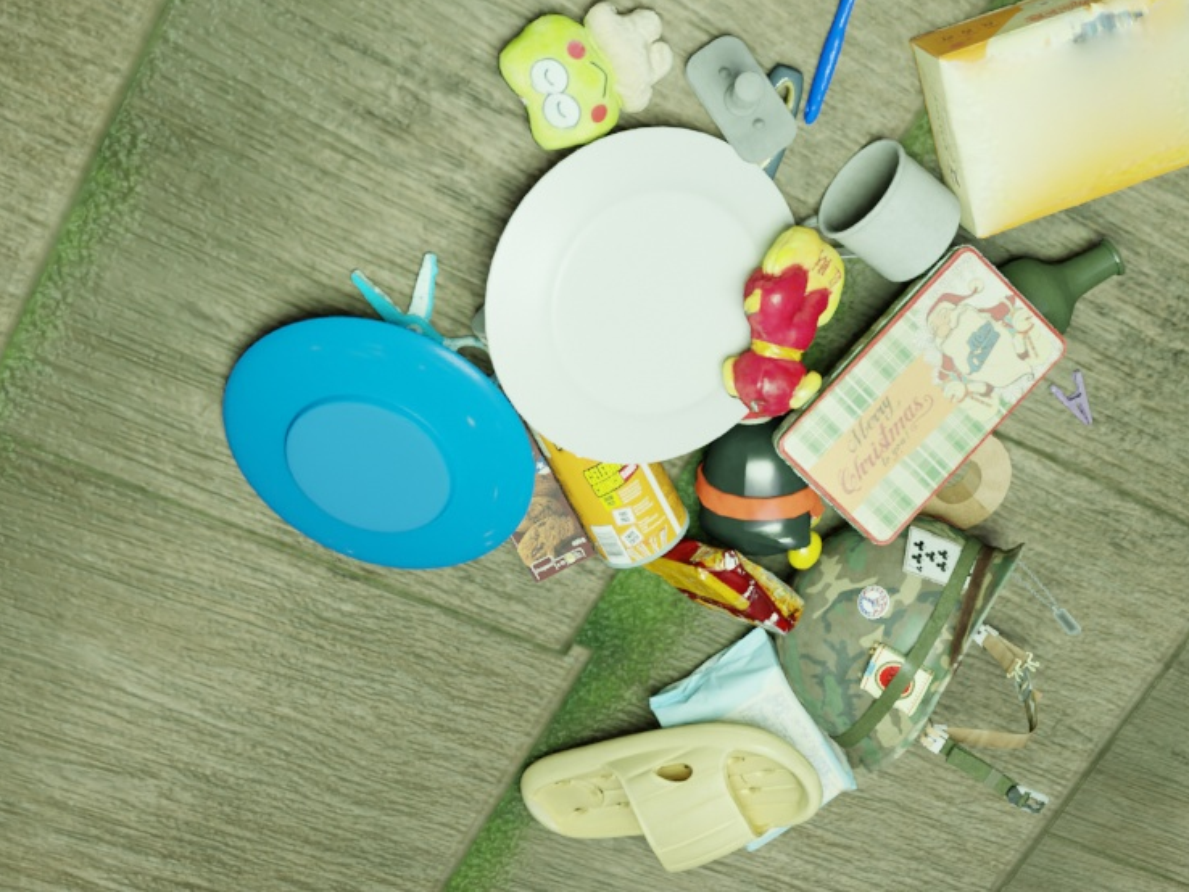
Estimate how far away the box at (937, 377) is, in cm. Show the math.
Endpoints: (1015, 288), (822, 498)
True size ≈ 20.6 cm
Size in the image = √((1015 - 822)² + (498 - 288)²) = 285 px
Focal length ≈ 1480 px
Distance from the camera = focal length · true size / size in the image = 1480 · 20.6 / 285 = 107.0 cm
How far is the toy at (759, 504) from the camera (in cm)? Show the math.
Endpoints: (770, 421), (770, 566)
True size ≈ 11.0 cm
Size in the image = 566 - 421 = 145 px
Distance from the camera = focal length · true size / size in the image = 1480 · 11.0 / 145 = 112.3 cm
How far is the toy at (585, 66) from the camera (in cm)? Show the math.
Endpoints: (509, 88), (658, 13)
True size ≈ 11.3 cm
Size in the image = √((658 - 509)² + (88 - 13)²) = 167 px
Distance from the camera = focal length · true size / size in the image = 1480 · 11.3 / 167 = 100.1 cm
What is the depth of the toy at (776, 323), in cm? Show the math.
Endpoints: (809, 227), (756, 422)
True size ≈ 14.2 cm
Size in the image = √((809 - 756)² + (422 - 227)²) = 202 px
Distance from the camera = focal length · true size / size in the image = 1480 · 14.2 / 202 = 104.0 cm
